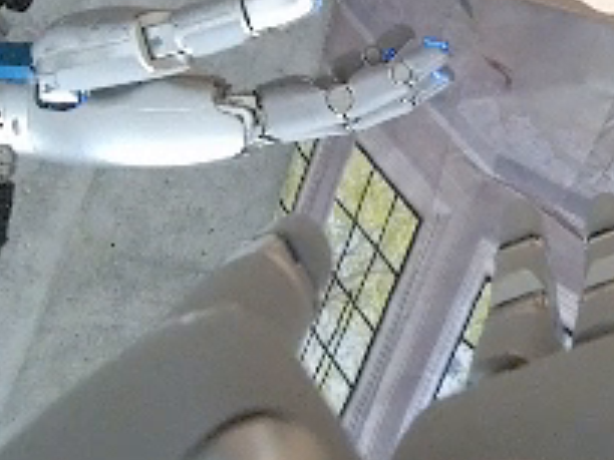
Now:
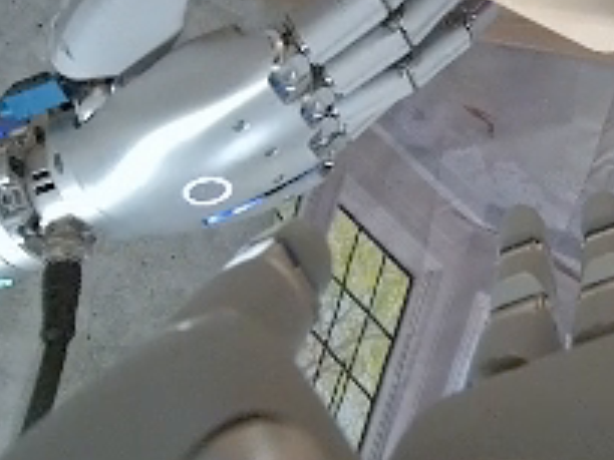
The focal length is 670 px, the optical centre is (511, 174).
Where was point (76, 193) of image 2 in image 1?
moved
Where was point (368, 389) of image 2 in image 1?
[371, 320]
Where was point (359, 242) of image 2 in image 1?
[373, 179]
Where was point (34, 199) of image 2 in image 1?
moved
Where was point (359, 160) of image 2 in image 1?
hidden
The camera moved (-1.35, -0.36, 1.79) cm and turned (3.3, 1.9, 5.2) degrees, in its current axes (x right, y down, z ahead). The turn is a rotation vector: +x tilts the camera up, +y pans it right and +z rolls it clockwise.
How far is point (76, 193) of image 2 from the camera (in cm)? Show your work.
Match in image 1: it moved, so can't triangulate
Depth by eye ≈ 28.5 cm
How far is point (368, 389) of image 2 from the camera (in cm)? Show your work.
Match in image 1: (371, 320)
Lens distortion: small, but non-square pixels can throw off triangulation
Depth by eye ≈ 79.7 cm
